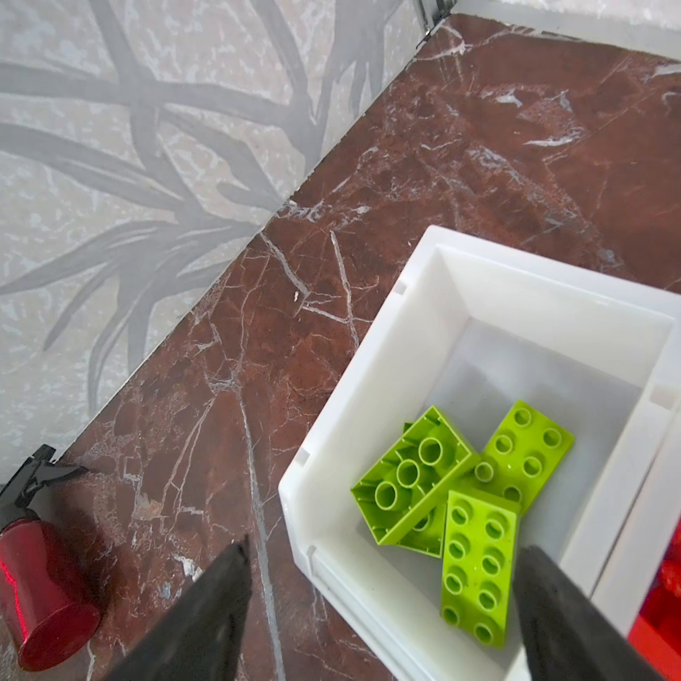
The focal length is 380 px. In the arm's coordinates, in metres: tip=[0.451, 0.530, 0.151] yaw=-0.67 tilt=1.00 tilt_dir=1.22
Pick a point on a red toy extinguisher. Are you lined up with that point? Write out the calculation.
Red toy extinguisher: at (37, 580)
Going straight down, the gripper lands at: (468, 555)
Offset right in the image ≈ -0.324 m
Offset up in the image ≈ -0.017 m
Image right, in the arm's axes = (cos(yaw), sin(yaw)) = (cos(-0.67), sin(-0.67)) = (0.784, -0.621)
Image up, in the arm's axes = (-sin(yaw), cos(yaw)) = (0.621, 0.784)
Move = offset right · image right + offset up · image up = -0.324 · (0.784, -0.621) + (-0.017) · (0.621, 0.784) = (-0.265, 0.188) m
Target = tip + move = (0.451, 0.530) + (-0.265, 0.188) = (0.186, 0.718) m
Distance to move = √((-0.265)² + 0.188²) = 0.325 m
Lined up (within 0.02 m)? 0.325 ≥ 0.02, so no
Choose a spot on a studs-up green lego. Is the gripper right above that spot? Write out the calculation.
Studs-up green lego: at (483, 516)
Going straight down, the gripper lands at: (468, 555)
Offset right in the image ≈ 0.010 m
Offset up in the image ≈ 0.014 m
Image right, in the arm's axes = (cos(yaw), sin(yaw)) = (cos(-0.67), sin(-0.67)) = (0.784, -0.621)
Image up, in the arm's axes = (-sin(yaw), cos(yaw)) = (0.621, 0.784)
Move = offset right · image right + offset up · image up = 0.010 · (0.784, -0.621) + 0.014 · (0.621, 0.784) = (0.017, 0.005) m
Target = tip + move = (0.451, 0.530) + (0.017, 0.005) = (0.468, 0.535) m
Distance to move = √(0.017² + 0.005²) = 0.018 m
Lined up (within 0.02 m)? 0.018 < 0.02, so yes
